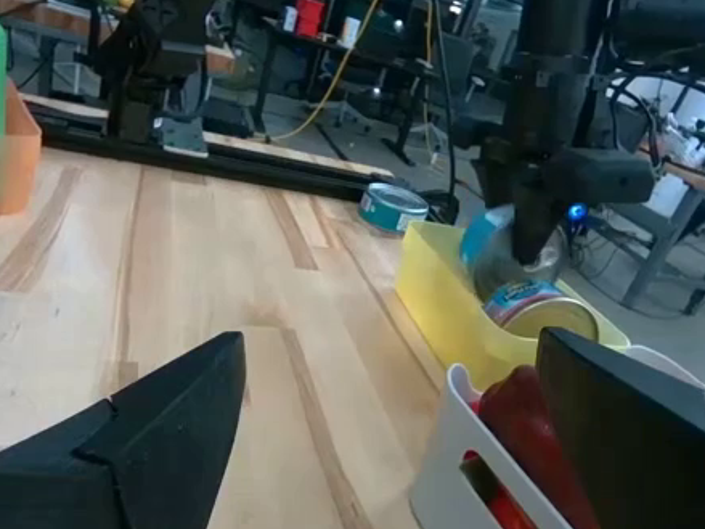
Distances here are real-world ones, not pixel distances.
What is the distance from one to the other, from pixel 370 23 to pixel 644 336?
284.8 centimetres

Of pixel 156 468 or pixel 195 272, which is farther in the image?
pixel 195 272

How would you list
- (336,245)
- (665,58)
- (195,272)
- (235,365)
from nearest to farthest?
(235,365)
(665,58)
(195,272)
(336,245)

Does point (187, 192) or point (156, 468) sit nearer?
point (156, 468)

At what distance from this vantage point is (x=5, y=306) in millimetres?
325

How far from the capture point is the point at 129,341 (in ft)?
1.087

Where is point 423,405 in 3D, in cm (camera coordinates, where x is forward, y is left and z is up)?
(36.3, -4.9, -9.9)

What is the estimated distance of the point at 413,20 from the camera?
416.0 centimetres

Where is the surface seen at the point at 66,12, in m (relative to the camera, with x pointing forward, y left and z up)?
(1.309, 0.722, 0.636)

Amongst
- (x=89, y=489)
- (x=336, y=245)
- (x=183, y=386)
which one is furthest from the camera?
(x=336, y=245)

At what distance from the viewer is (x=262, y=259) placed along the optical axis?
48.2 centimetres

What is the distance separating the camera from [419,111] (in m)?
4.635

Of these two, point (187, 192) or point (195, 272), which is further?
point (187, 192)

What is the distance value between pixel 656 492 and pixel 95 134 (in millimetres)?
643

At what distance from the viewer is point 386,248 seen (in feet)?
1.946

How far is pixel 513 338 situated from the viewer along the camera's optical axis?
13.63 inches

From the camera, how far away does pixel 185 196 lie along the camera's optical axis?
557 mm

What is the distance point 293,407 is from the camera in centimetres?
32.3

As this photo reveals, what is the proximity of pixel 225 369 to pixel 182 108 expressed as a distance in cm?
62.4

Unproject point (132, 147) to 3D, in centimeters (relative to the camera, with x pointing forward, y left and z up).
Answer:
(59.0, 24.9, 13.3)

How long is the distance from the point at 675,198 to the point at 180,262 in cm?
359.8

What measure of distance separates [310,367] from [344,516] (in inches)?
4.62

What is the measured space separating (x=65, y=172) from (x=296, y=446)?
392 millimetres
